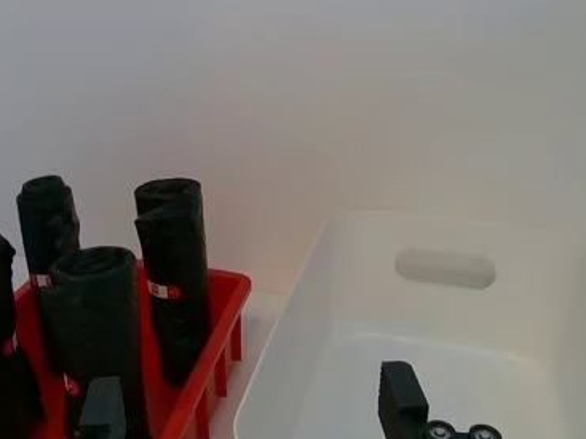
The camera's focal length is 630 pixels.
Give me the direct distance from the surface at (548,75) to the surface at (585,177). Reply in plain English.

My estimate is 3.5 inches.

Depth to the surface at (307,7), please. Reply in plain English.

The depth is 19.9 inches.

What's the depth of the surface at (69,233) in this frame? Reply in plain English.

About 17.6 inches from the camera.

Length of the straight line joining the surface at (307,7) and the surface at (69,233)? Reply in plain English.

The distance is about 10.2 inches.

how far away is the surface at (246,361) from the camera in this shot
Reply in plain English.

The surface at (246,361) sits about 20.6 inches away.

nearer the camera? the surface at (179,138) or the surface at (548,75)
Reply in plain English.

The nearer one is the surface at (548,75).

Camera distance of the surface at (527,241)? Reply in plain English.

That's 19.6 inches.

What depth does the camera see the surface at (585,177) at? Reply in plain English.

I'd say 20.4 inches.

